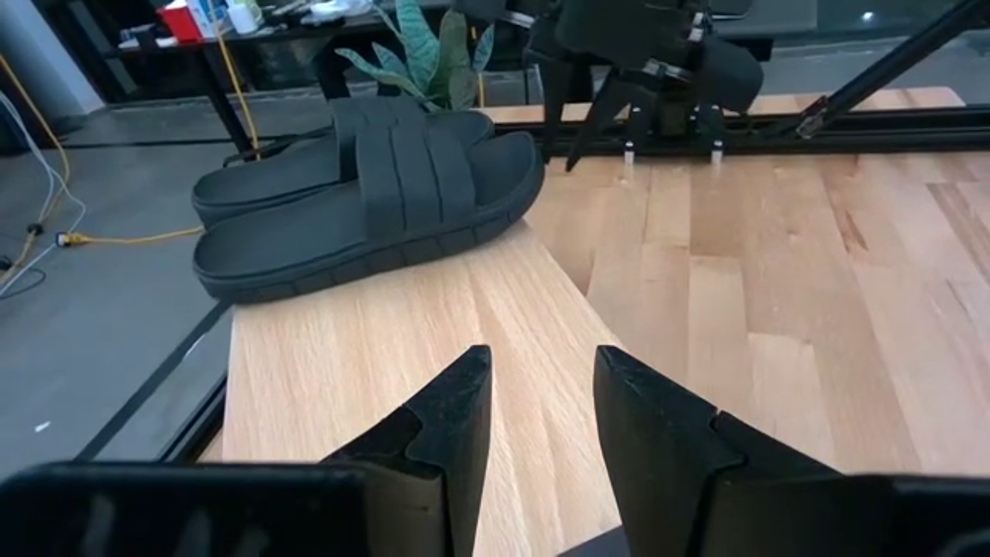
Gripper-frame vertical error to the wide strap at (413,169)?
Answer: On the wrist cam picture, the wide strap at (413,169) is away from where the fingers aim, vertically, by 1.7 cm up.
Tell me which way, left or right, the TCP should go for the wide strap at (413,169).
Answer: Compared with the jaws, the wide strap at (413,169) is off to the left.
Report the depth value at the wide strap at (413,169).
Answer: The camera is separated from the wide strap at (413,169) by 31.1 cm.
